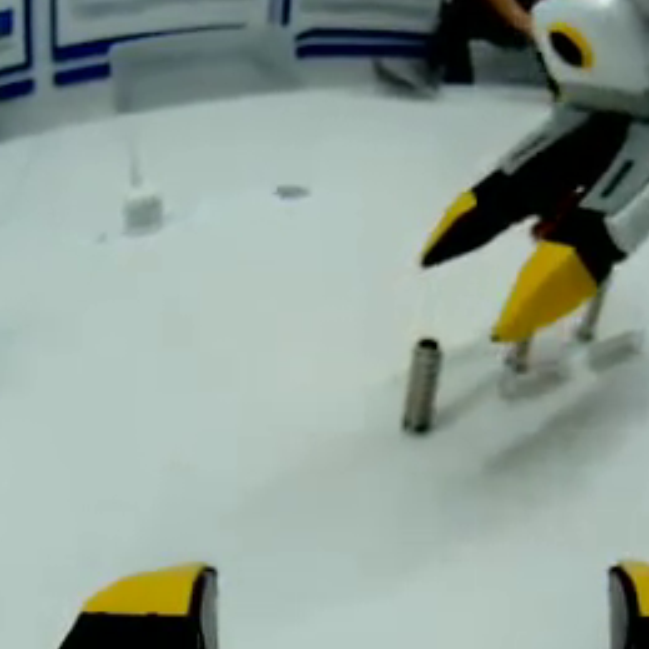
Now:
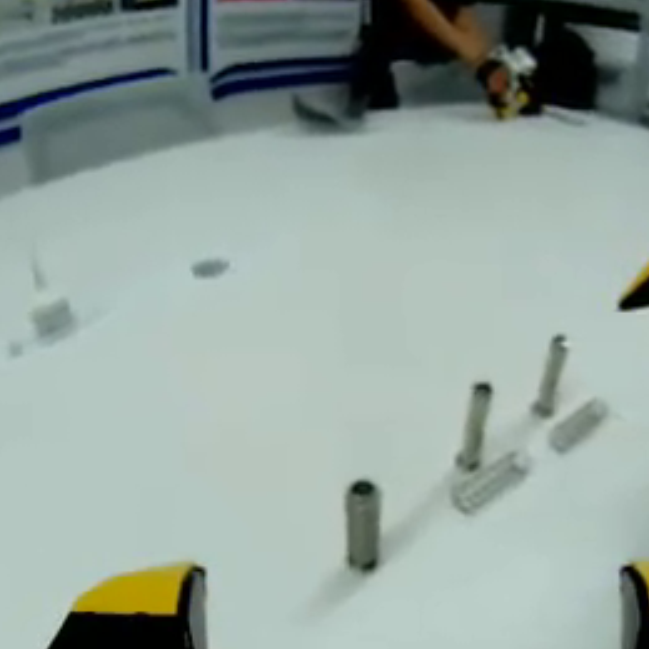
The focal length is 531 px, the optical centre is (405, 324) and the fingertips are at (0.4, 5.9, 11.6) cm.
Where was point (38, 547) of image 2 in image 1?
[109, 397]
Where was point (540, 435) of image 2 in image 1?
[581, 353]
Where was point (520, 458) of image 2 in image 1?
[561, 367]
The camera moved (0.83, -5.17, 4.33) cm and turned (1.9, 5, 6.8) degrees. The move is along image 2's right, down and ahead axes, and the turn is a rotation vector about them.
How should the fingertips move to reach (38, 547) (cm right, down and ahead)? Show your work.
Same point in image 1: (109, 397)
Lens distortion: too large to triangulate
Depth ~ 22.1 cm
Right of the camera ~ -20.1 cm
Down from the camera ~ 12.3 cm
From the fingertips = (right, down, depth) - fingertips = (-20.1, 12.3, 22.1) - (0.4, 5.9, 11.6) = (-20.5, 6.4, 10.5) cm
Between the fingers? no
